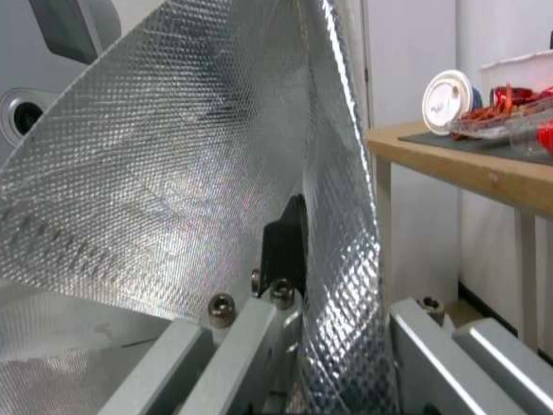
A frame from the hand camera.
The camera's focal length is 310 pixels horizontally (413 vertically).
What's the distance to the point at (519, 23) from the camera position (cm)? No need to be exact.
around 100 cm

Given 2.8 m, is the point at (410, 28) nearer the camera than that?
yep

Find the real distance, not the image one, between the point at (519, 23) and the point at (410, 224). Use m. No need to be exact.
around 0.69 m

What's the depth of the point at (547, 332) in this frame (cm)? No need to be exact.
around 103 cm

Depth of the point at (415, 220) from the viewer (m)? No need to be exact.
around 1.41 m

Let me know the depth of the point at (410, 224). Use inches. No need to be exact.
around 56 in

